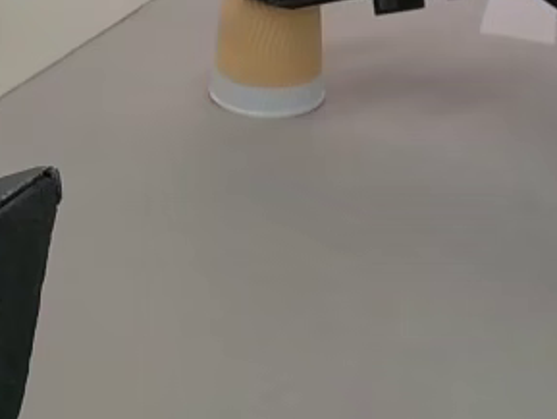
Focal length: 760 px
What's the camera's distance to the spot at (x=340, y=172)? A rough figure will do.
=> 39 cm
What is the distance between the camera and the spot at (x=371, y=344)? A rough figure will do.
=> 29 cm
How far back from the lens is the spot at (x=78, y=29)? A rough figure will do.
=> 54 cm
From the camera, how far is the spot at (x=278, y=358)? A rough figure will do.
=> 28 cm
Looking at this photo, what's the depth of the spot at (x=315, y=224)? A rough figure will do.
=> 35 cm
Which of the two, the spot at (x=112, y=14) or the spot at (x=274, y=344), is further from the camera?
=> the spot at (x=112, y=14)
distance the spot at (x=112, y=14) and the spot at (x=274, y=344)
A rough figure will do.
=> 38 cm
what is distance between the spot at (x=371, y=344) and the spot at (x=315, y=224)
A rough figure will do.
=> 8 cm
